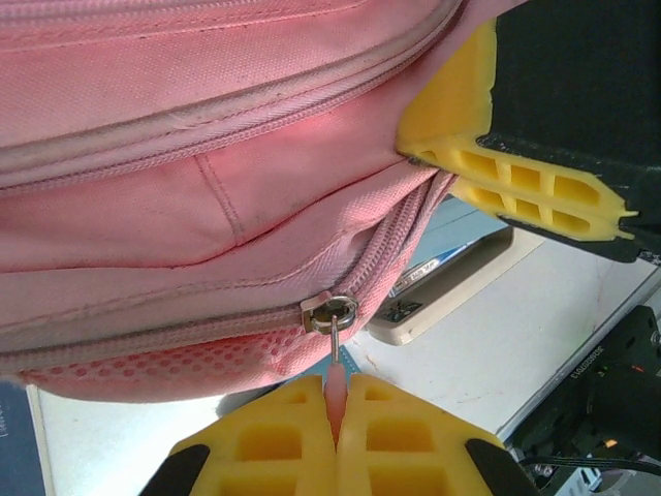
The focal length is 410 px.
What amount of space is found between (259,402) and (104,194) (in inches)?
3.00

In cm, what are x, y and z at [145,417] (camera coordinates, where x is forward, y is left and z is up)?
(20.1, 9.3, -8.5)

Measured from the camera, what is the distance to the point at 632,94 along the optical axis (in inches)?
3.08

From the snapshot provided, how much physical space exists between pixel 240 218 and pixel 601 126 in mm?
93

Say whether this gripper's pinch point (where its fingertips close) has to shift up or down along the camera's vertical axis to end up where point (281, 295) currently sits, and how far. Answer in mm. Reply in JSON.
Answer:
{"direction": "up", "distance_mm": 22}

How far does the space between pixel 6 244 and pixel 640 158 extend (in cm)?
14.7

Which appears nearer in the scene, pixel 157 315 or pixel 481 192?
pixel 157 315

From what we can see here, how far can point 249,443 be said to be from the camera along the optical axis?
69 millimetres

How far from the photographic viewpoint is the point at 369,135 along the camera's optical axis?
0.135 meters

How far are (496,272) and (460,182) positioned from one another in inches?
5.51

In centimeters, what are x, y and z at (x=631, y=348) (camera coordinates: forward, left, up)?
(37.5, -28.1, -9.5)

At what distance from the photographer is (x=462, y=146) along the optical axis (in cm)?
10.3

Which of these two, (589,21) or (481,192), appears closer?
(589,21)

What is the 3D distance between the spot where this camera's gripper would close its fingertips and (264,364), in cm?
3.2

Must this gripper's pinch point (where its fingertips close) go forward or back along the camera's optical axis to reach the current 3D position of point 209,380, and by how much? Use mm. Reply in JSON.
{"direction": "forward", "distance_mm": 22}

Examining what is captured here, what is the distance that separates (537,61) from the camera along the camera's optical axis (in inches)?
3.59

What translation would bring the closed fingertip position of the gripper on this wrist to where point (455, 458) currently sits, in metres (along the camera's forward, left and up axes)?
(-0.034, -0.017, 0.004)

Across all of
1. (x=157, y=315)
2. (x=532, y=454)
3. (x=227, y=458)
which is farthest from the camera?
(x=532, y=454)

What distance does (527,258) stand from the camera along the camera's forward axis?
31.4cm

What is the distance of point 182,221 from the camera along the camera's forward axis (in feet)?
0.390

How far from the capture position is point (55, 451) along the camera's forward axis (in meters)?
0.185

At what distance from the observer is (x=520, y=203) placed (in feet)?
0.399

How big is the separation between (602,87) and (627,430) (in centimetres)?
34.1

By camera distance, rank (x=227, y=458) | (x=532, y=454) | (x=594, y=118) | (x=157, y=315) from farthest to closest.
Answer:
(x=532, y=454) > (x=157, y=315) > (x=594, y=118) > (x=227, y=458)

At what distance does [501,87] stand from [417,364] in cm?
21.3

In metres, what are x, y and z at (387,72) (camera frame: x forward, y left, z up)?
(0.136, -0.019, 0.058)
